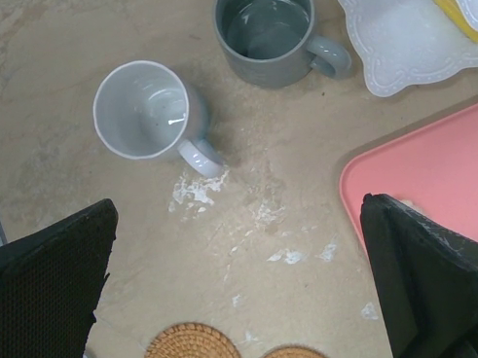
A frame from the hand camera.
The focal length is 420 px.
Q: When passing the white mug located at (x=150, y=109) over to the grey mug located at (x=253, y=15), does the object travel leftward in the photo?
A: No
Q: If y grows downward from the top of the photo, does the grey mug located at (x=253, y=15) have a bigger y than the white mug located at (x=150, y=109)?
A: No
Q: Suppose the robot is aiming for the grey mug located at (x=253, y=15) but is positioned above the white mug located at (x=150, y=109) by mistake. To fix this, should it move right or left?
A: Right
